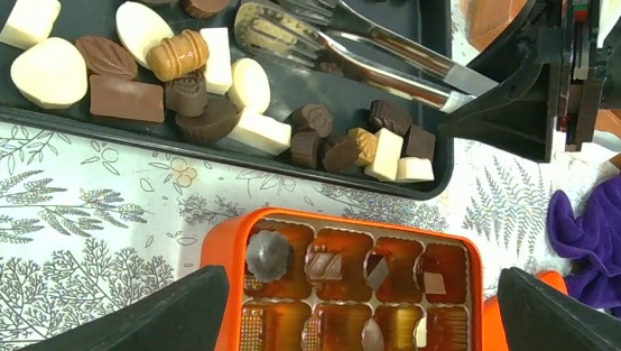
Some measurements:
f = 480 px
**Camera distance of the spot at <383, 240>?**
308 mm

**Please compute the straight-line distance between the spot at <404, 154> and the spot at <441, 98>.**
62 mm

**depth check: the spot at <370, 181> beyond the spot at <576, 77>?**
yes

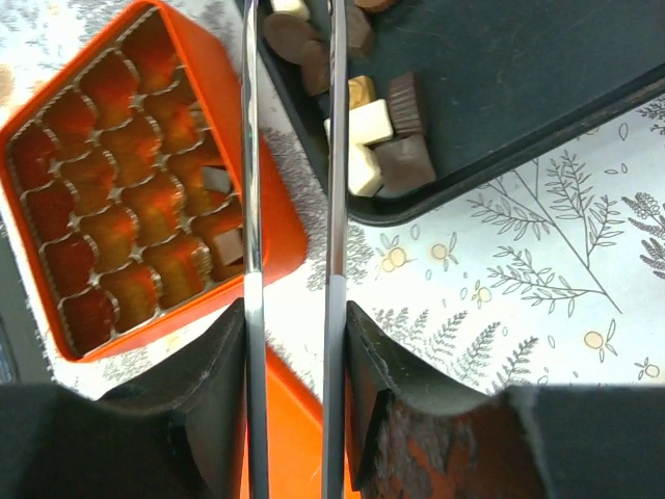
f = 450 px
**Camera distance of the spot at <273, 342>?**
300 mm

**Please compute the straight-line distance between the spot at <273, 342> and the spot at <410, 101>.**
173 mm

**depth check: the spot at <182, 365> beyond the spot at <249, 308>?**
no

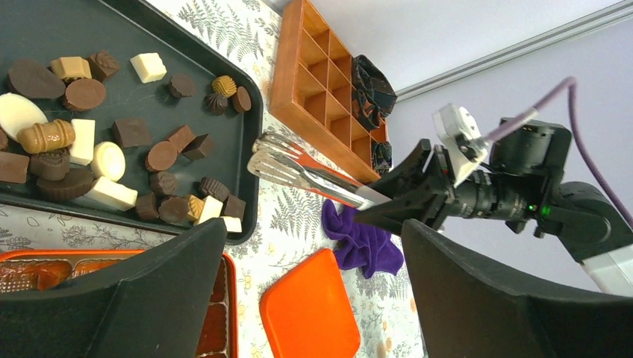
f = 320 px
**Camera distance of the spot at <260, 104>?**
458 mm

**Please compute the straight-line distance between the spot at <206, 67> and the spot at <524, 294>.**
437 mm

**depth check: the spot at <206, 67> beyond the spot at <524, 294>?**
yes

